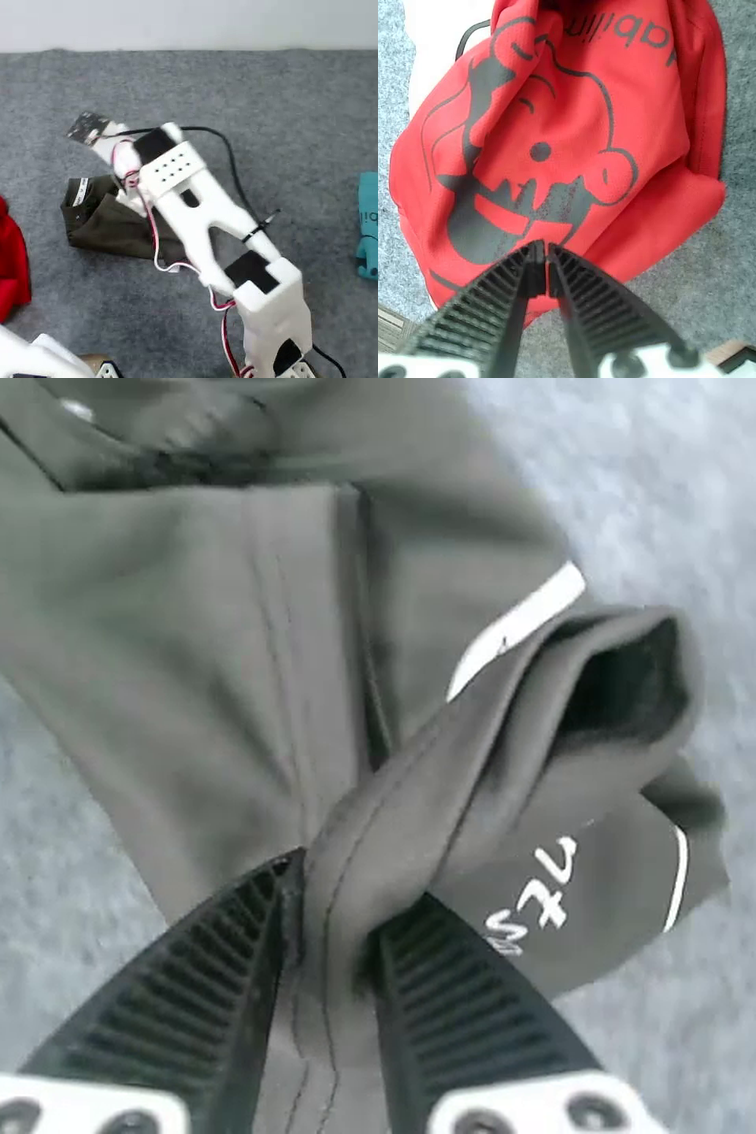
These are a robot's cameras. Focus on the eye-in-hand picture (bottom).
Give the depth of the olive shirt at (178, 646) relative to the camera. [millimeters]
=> 163 millimeters
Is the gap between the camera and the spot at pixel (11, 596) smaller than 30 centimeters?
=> yep
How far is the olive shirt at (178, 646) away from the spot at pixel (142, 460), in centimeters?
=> 4.1 centimeters
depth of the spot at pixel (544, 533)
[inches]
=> 6.9 inches
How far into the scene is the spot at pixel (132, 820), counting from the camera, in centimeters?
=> 17.4 centimeters
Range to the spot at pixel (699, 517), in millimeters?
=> 183 millimeters
